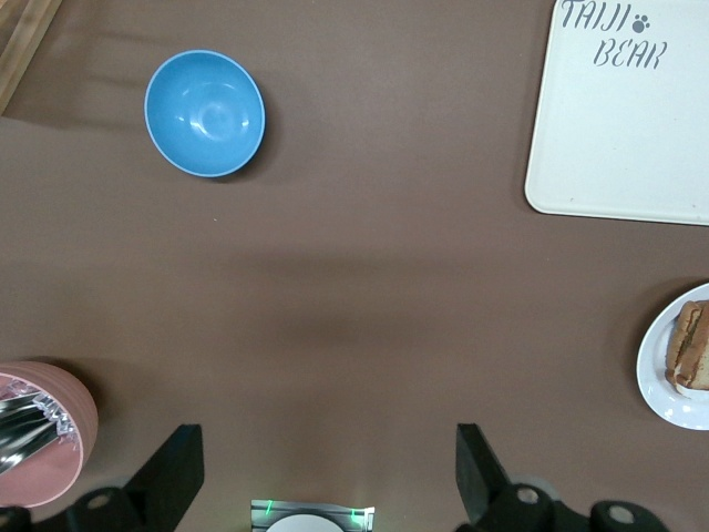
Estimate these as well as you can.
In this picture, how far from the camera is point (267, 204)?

56 centimetres

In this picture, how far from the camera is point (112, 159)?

54 centimetres

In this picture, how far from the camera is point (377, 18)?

50 centimetres

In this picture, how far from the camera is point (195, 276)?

58 centimetres

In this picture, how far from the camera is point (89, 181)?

55 centimetres

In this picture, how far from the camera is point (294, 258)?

57 centimetres

